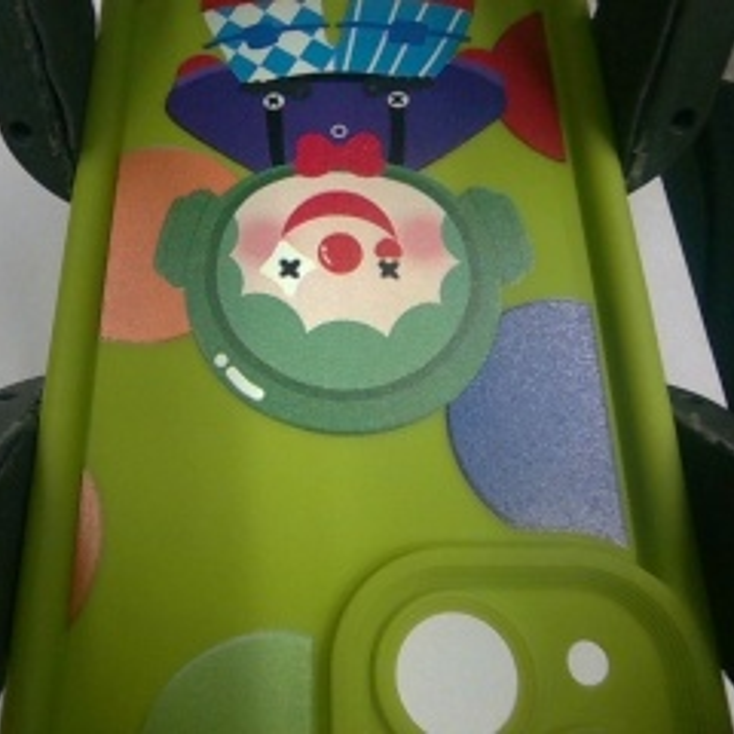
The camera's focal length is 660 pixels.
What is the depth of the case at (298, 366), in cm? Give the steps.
Actual size: about 6.7 cm
Opposite edges: (50, 366), (662, 366)
Size in the image = 662 - 50 = 612 px
Depth = focal length * actual size / size in the image = 660 * 6.7 / 612 = 7.2 cm
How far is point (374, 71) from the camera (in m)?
0.090
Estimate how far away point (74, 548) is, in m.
0.068
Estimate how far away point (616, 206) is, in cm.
8.4
